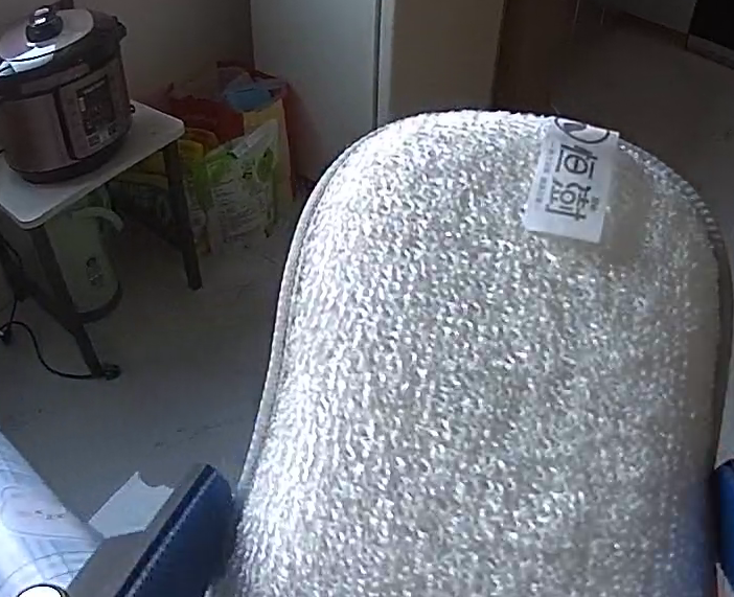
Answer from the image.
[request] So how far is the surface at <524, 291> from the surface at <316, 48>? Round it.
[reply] 145 cm
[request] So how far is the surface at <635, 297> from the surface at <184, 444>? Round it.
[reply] 120 cm
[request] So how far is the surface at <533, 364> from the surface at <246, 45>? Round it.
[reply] 179 cm
